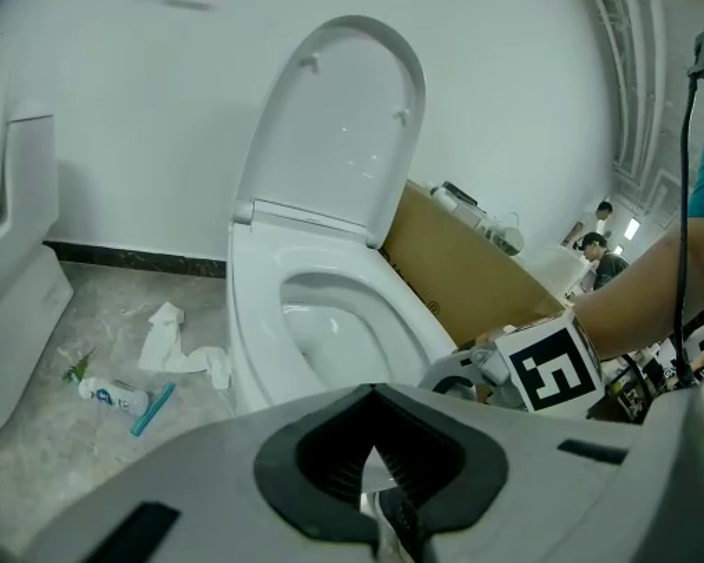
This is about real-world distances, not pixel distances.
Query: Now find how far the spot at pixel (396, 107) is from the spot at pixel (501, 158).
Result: Approx. 0.801 m
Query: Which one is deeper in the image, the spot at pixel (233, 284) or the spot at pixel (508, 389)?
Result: The spot at pixel (233, 284)
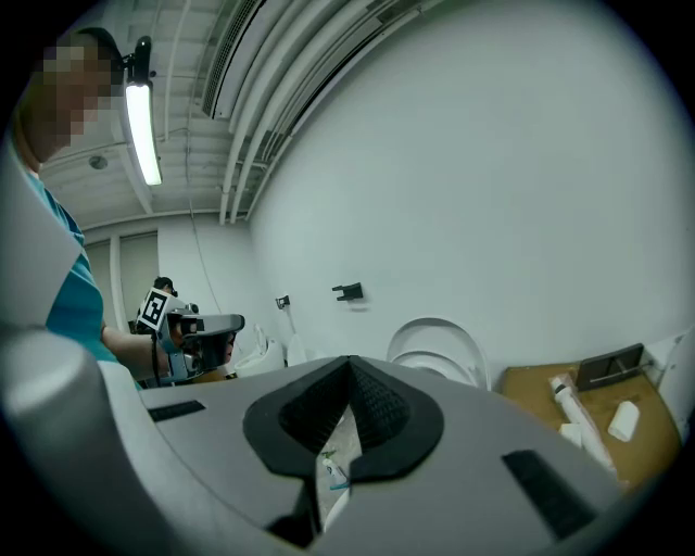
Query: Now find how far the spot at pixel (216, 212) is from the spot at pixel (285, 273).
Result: Approx. 1.930 m
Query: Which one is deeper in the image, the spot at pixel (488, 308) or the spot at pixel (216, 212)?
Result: The spot at pixel (216, 212)
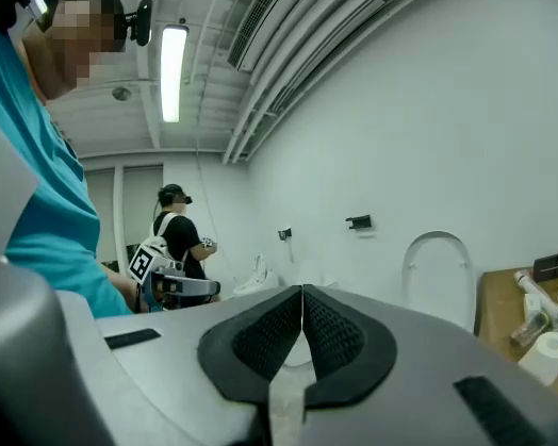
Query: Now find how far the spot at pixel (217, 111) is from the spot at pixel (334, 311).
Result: Approx. 2.628 m
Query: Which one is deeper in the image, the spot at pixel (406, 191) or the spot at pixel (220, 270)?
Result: The spot at pixel (220, 270)
